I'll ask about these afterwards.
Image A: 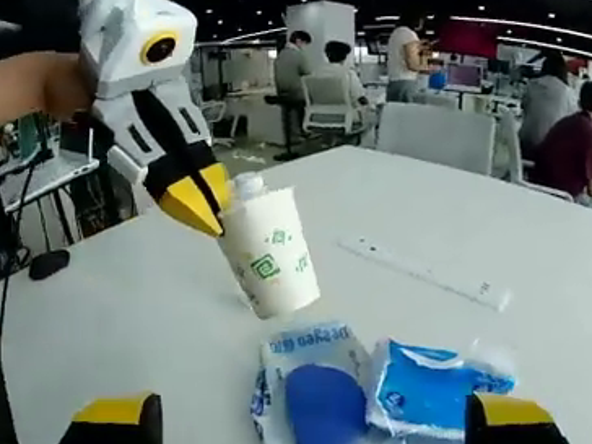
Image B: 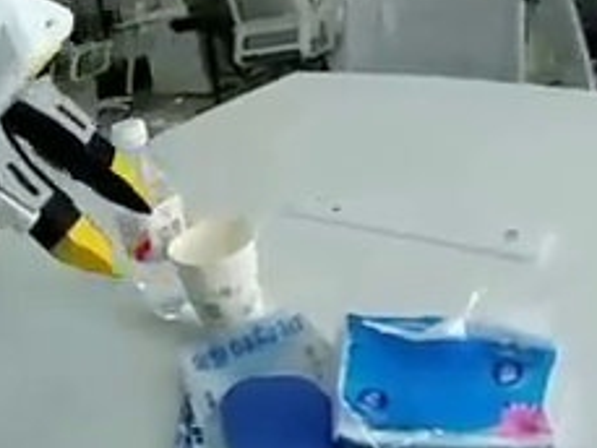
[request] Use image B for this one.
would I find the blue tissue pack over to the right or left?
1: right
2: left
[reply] 1
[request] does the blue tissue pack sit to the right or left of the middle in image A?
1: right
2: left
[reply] 1
